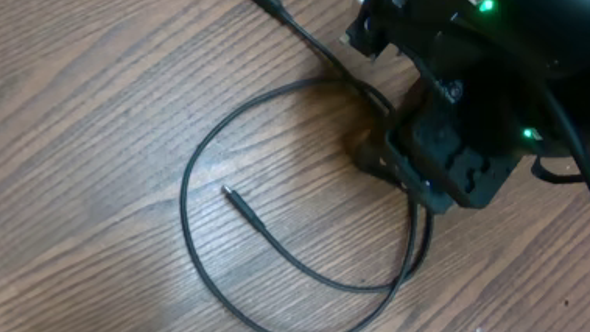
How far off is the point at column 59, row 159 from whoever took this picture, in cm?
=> 32.7 cm.
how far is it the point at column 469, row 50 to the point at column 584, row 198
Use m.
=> 0.234 m.
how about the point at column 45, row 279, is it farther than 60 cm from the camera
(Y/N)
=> N.
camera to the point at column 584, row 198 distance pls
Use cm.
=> 42.8 cm.
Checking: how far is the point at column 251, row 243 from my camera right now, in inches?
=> 13.9 in.
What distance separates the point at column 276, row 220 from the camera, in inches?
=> 14.2 in.
